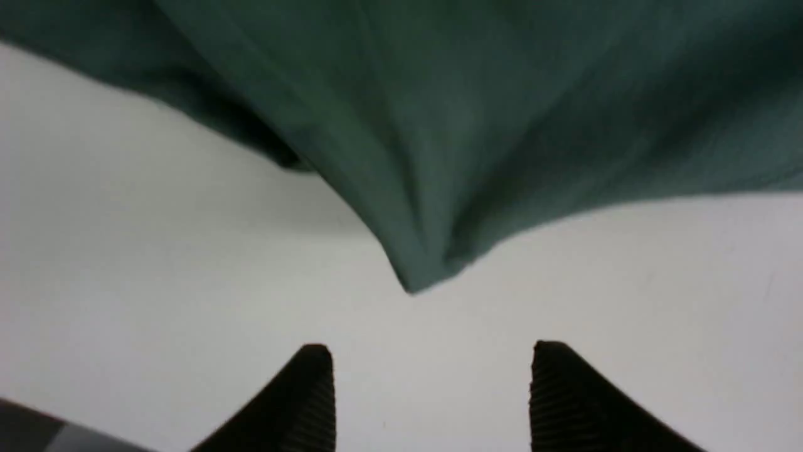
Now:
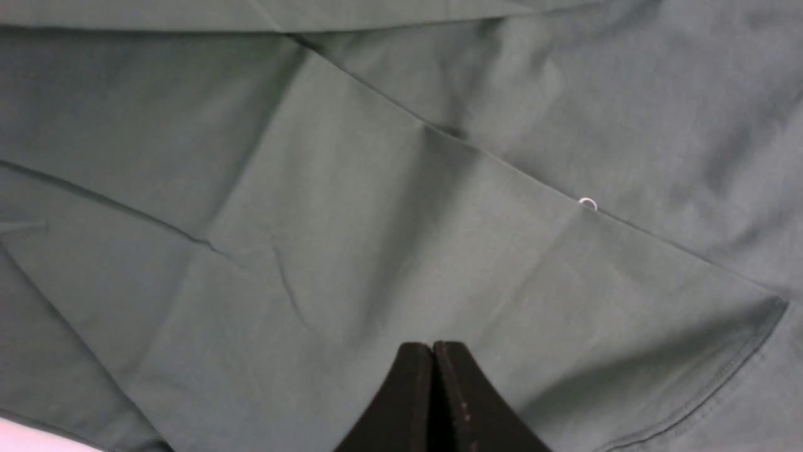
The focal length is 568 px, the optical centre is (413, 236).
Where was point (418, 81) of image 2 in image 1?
out of view
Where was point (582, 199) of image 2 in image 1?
out of view
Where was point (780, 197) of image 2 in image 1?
out of view
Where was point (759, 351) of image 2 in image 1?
out of view
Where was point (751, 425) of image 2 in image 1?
out of view
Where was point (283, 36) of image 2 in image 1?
out of view
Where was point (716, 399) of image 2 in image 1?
out of view
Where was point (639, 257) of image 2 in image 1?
out of view
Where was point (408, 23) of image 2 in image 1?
out of view
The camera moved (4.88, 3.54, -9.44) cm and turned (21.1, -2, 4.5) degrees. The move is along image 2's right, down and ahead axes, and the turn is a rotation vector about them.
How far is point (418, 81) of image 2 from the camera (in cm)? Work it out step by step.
Match in image 1: out of view, so can't triangulate
Depth by eye ≈ 26.5 cm
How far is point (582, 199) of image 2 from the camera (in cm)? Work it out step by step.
Match in image 1: out of view, so can't triangulate
Depth by eye ≈ 26.1 cm
